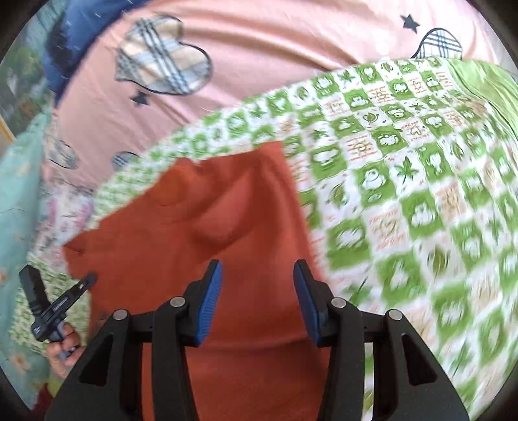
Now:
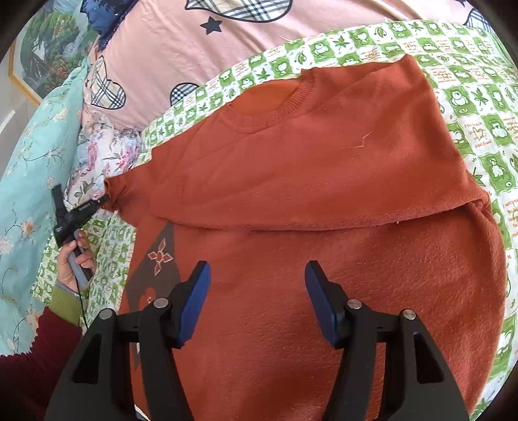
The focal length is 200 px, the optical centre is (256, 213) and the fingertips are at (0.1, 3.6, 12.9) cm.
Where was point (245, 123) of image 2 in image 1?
[161, 213]
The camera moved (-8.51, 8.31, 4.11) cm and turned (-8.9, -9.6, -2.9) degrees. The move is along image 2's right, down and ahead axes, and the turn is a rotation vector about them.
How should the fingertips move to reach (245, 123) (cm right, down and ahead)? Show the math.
Same point in image 1: (161, 213)
Lens distortion: too large to triangulate
Depth: about 27.9 cm
Right of the camera: about -1.7 cm
Down from the camera: about -13.5 cm
Offset = (right, down, depth) - fingertips = (-1.7, -13.5, 27.9) - (0.1, 3.6, 12.9) = (-1.8, -17.1, 15.0) cm
Between the fingers? no
